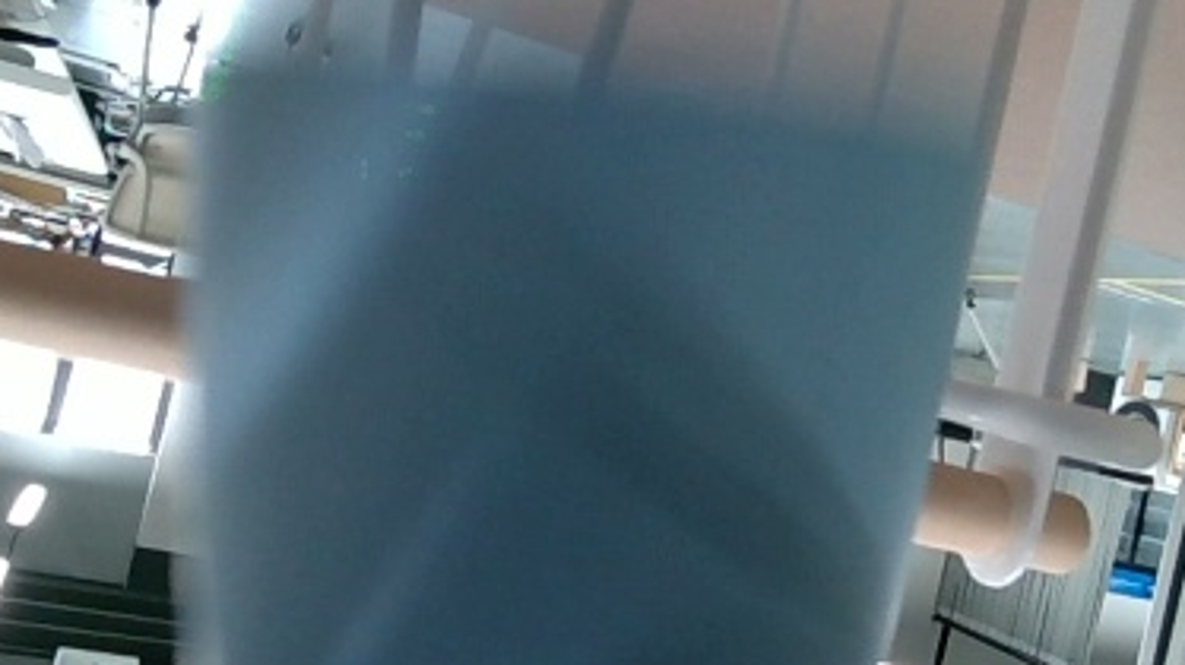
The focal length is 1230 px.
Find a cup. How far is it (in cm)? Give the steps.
Location: (565, 558)
Endpoints: (205, 563), (891, 608)
Size in pixels = sqrt((891 - 205)^2 + (608 - 563)^2) = 687 px
True size: about 6.7 cm
Depth = focal length * true size / size in pixels = 1230 * 6.7 / 687 = 12.0 cm
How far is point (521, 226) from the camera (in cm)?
11.0
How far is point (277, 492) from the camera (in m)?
0.114
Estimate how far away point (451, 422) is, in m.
0.113
